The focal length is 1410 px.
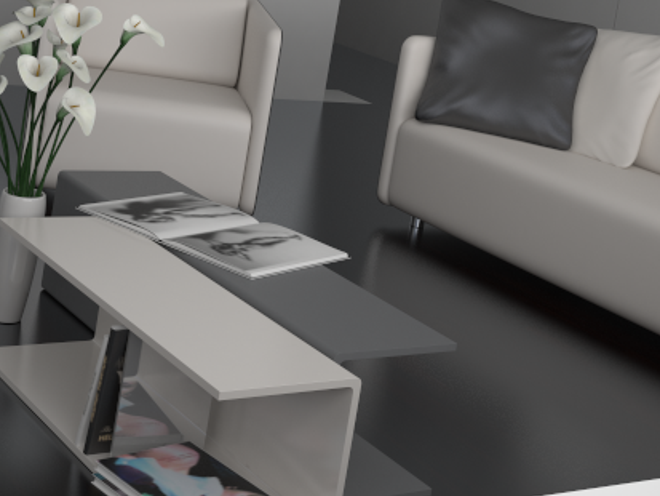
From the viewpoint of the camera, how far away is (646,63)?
15.7 feet

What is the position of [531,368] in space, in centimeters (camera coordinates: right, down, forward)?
(52, 30, 379)

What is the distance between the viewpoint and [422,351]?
111 inches

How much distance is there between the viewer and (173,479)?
8.90 ft

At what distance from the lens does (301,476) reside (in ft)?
8.98

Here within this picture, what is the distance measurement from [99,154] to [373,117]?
2.76 metres

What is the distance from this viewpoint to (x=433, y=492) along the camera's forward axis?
2.98 m

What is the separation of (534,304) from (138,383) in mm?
1850

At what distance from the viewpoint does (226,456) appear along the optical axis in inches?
115

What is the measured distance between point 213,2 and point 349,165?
3.65ft

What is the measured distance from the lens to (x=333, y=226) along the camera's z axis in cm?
485

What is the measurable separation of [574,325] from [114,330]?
1.86 m

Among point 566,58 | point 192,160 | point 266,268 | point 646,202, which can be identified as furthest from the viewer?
point 566,58

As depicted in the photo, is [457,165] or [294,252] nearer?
[294,252]

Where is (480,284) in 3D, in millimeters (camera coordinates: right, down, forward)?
(465, 105, 4471)

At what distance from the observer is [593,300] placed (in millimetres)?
4237

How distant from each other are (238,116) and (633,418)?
1.60m

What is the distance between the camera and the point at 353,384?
8.52ft

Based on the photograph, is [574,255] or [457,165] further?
[457,165]

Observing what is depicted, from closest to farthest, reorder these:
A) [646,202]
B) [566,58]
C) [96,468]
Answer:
[96,468] → [646,202] → [566,58]

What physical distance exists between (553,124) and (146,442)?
2.37m

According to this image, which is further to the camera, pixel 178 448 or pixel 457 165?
pixel 457 165

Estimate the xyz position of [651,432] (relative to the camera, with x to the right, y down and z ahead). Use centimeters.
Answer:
(76, 43, 350)
